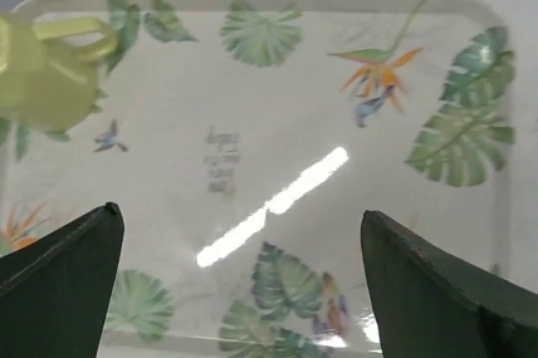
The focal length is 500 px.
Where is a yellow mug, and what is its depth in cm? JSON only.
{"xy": [13, 65], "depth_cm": 34.4}
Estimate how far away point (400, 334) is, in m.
0.109
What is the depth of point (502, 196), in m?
0.398
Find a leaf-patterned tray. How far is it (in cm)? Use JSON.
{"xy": [255, 119], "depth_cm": 42.4}
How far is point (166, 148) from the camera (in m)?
0.431
